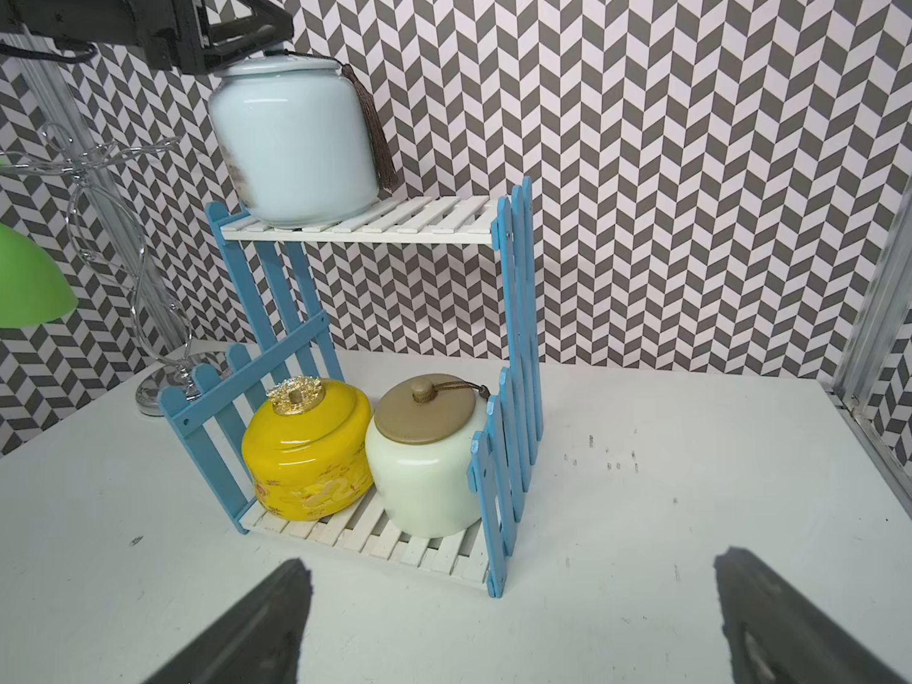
Query: Along the gripper's pointing direction, would the pale blue canister @ x=293, y=139 lie beyond a 10 cm advance? Yes or no?
Result: yes
Query: Along the gripper's pointing direction, would the yellow canister @ x=309, y=452 lie beyond a 10 cm advance? Yes or no?
Result: yes
Query: Along the gripper's pointing direction, would the cream canister @ x=423, y=477 lie beyond a 40 cm advance? Yes or no?
Result: no
Query: Tell me the sideways offset of the yellow canister @ x=309, y=452 relative to the end effector. [centimetres]
Result: 17.2 cm left
Query: How far do you have to raise or lower the gripper, in its own frame, to point straight at the pale blue canister @ x=293, y=139 (centimetres)?
Result: 7.1 cm up
Query: In this wrist-cam shot, is the pale blue canister @ x=293, y=139 right of the fingers? Yes or no?
Result: no
Query: What's the horizontal offset of the cream canister @ x=423, y=477 from the tool tip in this view (centimetres)?
Result: 5.9 cm left
